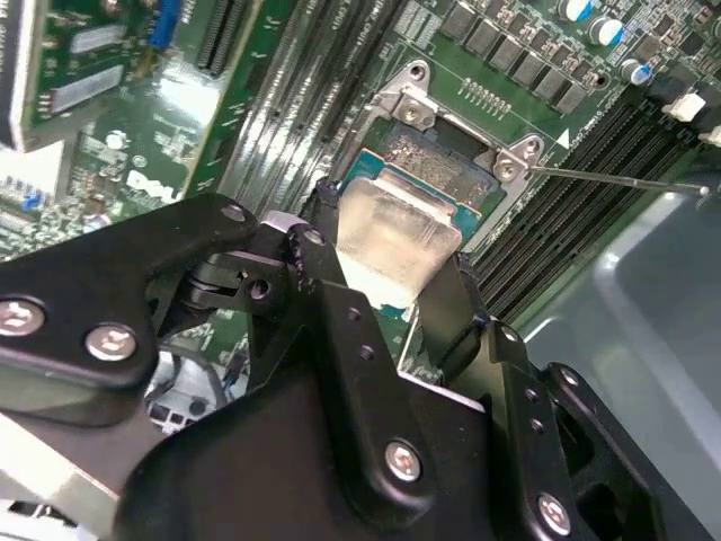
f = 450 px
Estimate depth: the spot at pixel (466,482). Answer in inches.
Around 2.9 inches
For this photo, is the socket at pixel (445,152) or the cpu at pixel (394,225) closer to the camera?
The cpu
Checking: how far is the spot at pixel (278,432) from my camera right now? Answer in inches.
Around 2.5 inches
